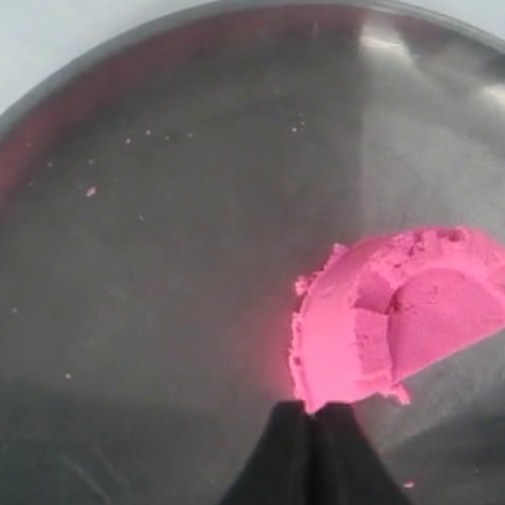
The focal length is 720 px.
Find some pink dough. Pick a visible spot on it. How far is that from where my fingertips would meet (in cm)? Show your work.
Where the fingertips would meet: at (315, 454), depth ≈ 12.0 cm
Pink dough: at (397, 301), depth ≈ 19.2 cm
Ahead = object depth - fingertip depth = 19.2 - 12.0 = 7.2 cm
Right of the fingertips ≈ 2.3 cm
Down from the fingertips ≈ -2.1 cm
Total distance = √(ahead² + right² + down²) = √(7.2² + 2.3² + (-2.1)²) = 7.8 cm
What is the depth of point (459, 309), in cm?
19.8
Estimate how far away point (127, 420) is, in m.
0.19
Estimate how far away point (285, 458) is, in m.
0.10
